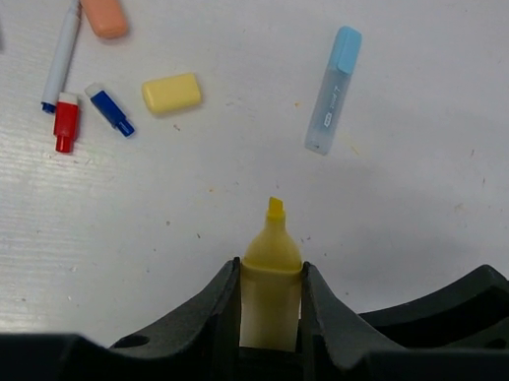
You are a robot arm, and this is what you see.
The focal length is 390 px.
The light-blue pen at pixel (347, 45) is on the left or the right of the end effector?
right
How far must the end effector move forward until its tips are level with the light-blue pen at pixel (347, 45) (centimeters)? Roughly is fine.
26 centimetres
